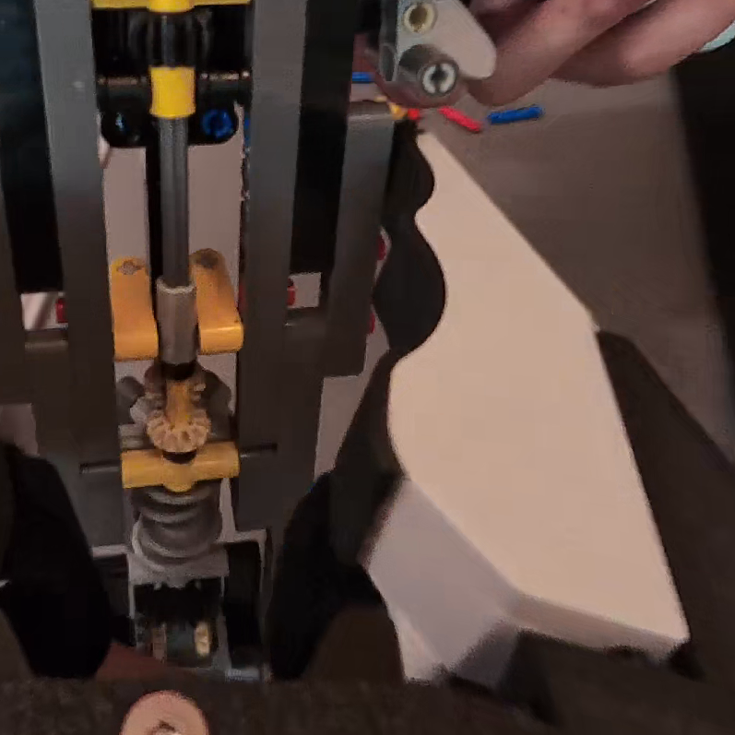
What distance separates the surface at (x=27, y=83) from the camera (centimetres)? 9.3
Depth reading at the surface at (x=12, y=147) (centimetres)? 9.7
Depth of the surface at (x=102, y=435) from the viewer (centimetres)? 13.1
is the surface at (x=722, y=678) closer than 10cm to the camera yes
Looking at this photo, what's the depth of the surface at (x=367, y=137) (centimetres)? 11.6
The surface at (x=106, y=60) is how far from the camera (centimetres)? 9.9
